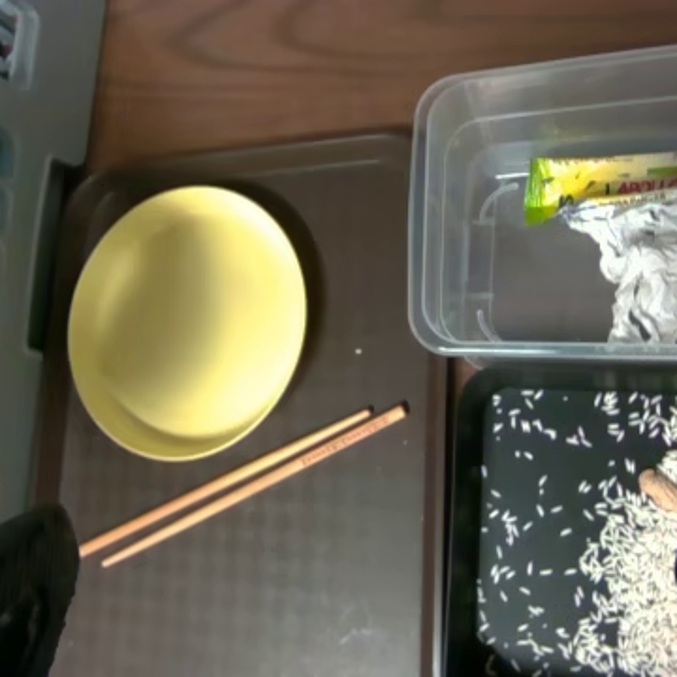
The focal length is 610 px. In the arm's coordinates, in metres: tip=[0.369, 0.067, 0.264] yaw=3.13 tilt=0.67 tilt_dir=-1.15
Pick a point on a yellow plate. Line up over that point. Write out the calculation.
Yellow plate: pixel (188, 316)
Where the gripper would land: (518, 476)
Gap right in the image ≈ -0.219 m
Gap up in the image ≈ 0.103 m
Image right, in the arm's axes = (cos(yaw), sin(yaw)) = (cos(3.13), sin(3.13)) = (-1.000, 0.012)
Image up, in the arm's axes = (-sin(yaw), cos(yaw)) = (-0.012, -1.000)
Move = gap right × image right + gap up × image up = -0.219 × (-1.000, 0.012) + 0.103 × (-0.012, -1.000) = (0.218, -0.106) m
New position = tip + move = (0.369, 0.067) + (0.218, -0.106) = (0.587, -0.039) m
Distance to move = √(0.218² + (-0.106)²) = 0.242 m
Already lined up (within 0.02 m)? 0.242 ≥ 0.02, so no
